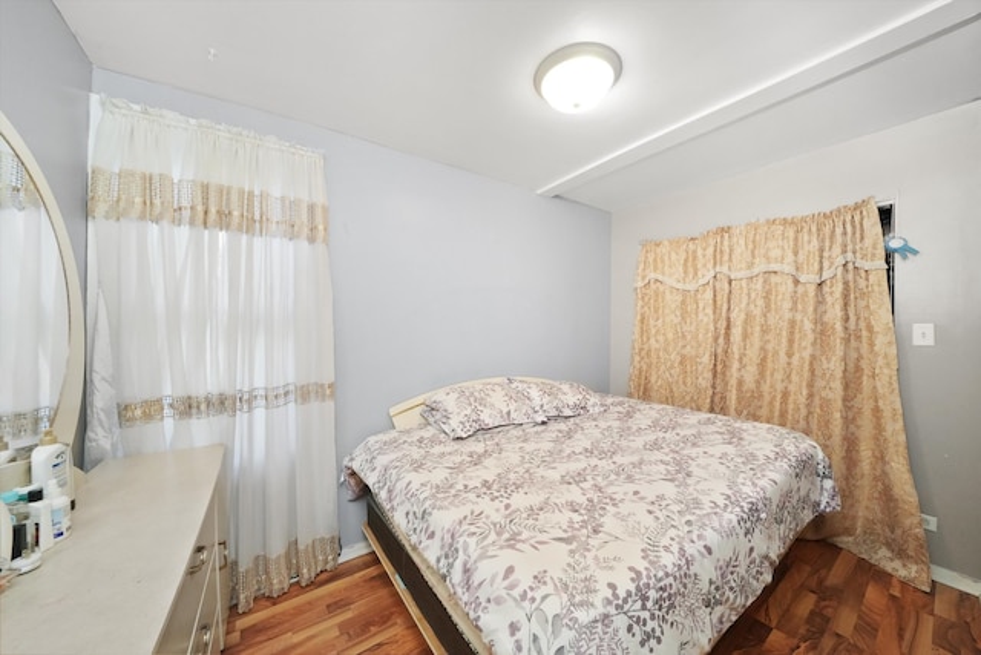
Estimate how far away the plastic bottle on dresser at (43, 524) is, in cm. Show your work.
Edges: (38, 501), (49, 549)
True size ≈ 11.6 cm
Apparent size = √((49 − 38)² + (549 − 501)²) = 49 px
Focal length ≈ 340 px
Distance = focal length × true size / apparent size = 340 × 11.6 / 49 = 80.5 cm
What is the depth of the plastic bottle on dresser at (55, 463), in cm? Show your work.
Edges: (47, 428), (73, 498)
True size ≈ 20.1 cm
Apparent size = √((73 − 47)² + (498 − 428)²) = 75 px
Distance = focal length × true size / apparent size = 340 × 20.1 / 75 = 91.1 cm
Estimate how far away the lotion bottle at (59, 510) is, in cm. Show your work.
Edges: (52, 478), (65, 537)
True size ≈ 15.1 cm
Apparent size = √((65 − 52)² + (537 − 478)²) = 60 px
Distance = focal length × true size / apparent size = 340 × 15.1 / 60 = 85.6 cm
